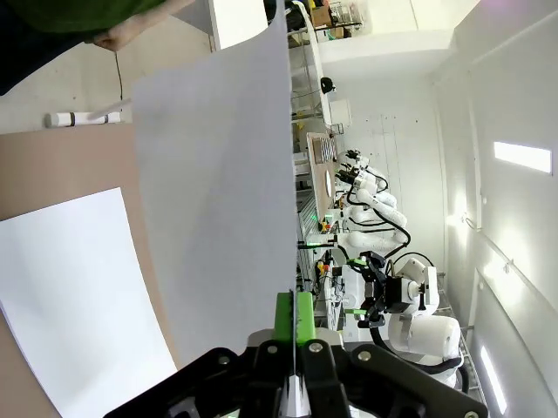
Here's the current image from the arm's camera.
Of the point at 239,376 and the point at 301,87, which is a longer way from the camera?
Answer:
the point at 301,87
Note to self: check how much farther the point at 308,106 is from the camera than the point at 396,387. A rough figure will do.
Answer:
13 feet
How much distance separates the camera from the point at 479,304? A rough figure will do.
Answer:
12 feet
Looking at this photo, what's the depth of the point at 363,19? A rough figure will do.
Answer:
12 feet
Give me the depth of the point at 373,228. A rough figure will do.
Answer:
8 feet
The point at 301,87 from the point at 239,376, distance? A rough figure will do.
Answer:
14 feet
